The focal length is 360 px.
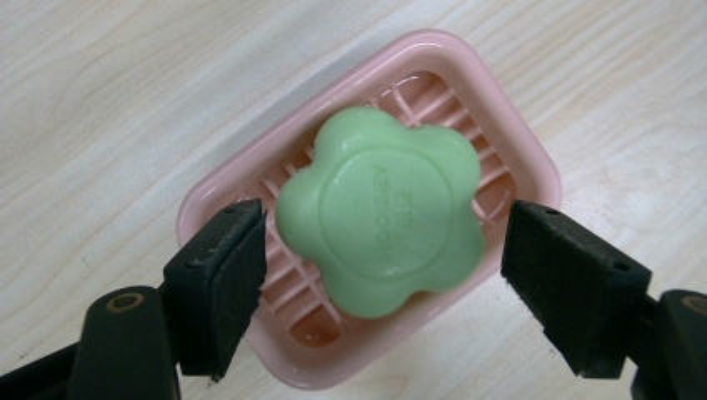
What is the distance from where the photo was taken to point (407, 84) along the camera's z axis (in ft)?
0.463

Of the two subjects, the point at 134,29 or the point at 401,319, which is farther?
the point at 134,29

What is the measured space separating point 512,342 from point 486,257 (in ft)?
0.197

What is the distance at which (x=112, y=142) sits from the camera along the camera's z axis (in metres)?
0.152

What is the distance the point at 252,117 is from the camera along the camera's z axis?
152mm

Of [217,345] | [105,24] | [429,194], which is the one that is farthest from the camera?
[105,24]

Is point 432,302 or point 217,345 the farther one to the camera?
point 432,302

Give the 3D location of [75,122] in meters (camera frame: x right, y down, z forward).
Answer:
(-0.118, -0.033, 0.152)

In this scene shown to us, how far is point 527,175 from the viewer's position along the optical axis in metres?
0.123

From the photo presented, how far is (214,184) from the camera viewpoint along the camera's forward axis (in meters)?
0.124

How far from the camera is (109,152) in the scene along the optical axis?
153mm

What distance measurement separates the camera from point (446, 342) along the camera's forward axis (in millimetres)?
158

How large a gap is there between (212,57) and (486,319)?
16.2 centimetres

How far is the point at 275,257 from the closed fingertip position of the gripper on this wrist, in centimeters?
5.1

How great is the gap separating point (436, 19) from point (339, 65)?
4.5 centimetres

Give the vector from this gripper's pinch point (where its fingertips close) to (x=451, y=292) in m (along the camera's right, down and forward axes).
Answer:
(0.023, 0.024, 0.009)

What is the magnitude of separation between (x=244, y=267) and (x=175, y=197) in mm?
92

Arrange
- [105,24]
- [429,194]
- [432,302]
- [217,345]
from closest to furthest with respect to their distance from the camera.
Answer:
[217,345]
[429,194]
[432,302]
[105,24]

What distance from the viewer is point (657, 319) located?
62 mm

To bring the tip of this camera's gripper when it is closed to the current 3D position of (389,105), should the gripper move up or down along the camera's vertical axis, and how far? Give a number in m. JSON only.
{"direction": "up", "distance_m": 0.045}

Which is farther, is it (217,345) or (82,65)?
(82,65)

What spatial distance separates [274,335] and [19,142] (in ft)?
0.450

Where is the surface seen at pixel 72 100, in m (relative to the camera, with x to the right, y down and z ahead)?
(-0.119, -0.042, 0.151)

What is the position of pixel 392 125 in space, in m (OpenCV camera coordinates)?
(0.011, -0.022, 0.106)

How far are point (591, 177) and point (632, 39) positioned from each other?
6.1 centimetres

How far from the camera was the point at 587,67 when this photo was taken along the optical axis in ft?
0.504

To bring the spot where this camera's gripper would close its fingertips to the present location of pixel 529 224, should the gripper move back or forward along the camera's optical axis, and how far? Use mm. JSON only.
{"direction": "back", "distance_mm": 26}
